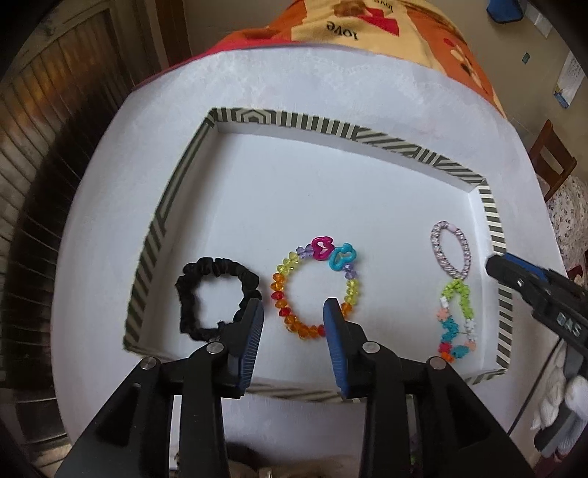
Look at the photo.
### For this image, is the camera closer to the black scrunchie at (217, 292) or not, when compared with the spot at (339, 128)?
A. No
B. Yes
B

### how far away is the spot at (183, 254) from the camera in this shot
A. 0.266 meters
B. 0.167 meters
B

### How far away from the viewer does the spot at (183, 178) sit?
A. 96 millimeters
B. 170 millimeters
B

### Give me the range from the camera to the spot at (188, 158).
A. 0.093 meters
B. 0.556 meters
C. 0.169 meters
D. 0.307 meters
C

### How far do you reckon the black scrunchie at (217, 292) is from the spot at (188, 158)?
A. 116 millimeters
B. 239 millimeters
A

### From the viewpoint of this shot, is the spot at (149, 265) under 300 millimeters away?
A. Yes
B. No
A

